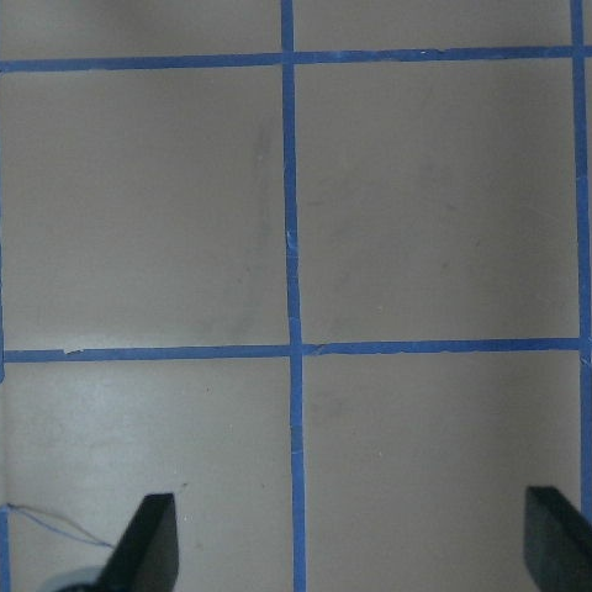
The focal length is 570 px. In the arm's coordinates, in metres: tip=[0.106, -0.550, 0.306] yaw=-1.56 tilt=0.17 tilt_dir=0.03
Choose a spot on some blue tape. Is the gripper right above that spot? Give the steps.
Blue tape: at (1, 514)
Where the gripper would land: (322, 388)
Gap right in the image ~ -0.267 m
Gap up in the image ~ -0.100 m
Image right, in the arm's axes = (cos(yaw), sin(yaw)) = (cos(-1.56), sin(-1.56)) = (0.011, -1.000)
Image up, in the arm's axes = (-sin(yaw), cos(yaw)) = (1.000, 0.011)
Move = gap right * image right + gap up * image up = -0.267 * (0.011, -1.000) + (-0.100) * (1.000, 0.011) = (-0.103, 0.266) m
Target = tip + move = (0.106, -0.550) + (-0.103, 0.266) = (0.003, -0.284) m
Distance to move = sqrt((-0.103)**2 + 0.266**2) = 0.285 m
Lined up (within 0.02 m)? 0.285 >= 0.02, so no
